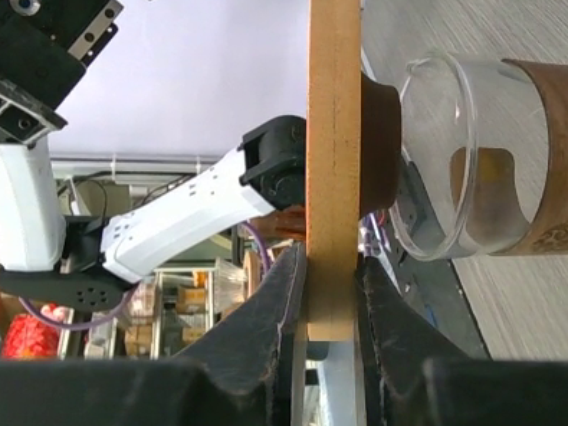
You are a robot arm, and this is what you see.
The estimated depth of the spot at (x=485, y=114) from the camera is 6.4 inches.
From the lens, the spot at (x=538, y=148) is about 6.4 inches away.
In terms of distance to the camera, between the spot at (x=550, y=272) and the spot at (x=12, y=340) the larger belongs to the spot at (x=12, y=340).
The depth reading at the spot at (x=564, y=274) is 12.2 inches.
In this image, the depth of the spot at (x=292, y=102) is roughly 35.4 inches.
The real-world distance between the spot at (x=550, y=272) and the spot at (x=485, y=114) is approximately 7.9 inches.
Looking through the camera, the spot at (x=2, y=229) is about 22.1 inches away.
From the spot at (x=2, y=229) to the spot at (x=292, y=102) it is 18.8 inches.
